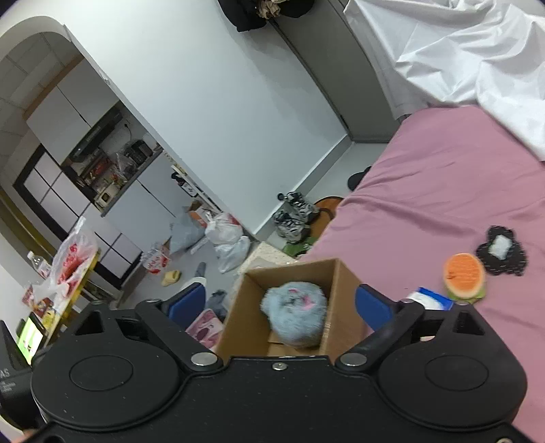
Depth estimate for the spot at pixel column 465, row 276, please. Give it in m. 0.207
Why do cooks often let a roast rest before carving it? So it keeps its juices
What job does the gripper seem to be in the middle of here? Packing or unpacking a box
What's the straight distance from the blue-and-white packet at pixel column 431, row 298 over to the surface at column 140, row 178, in m? 2.272
Tell me if the blue-and-white packet at pixel column 431, row 298 is farther away than the surface at column 140, row 178. no
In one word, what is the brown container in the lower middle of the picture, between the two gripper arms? Box
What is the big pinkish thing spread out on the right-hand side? It looks like a bed or table covered with a pink cloth.
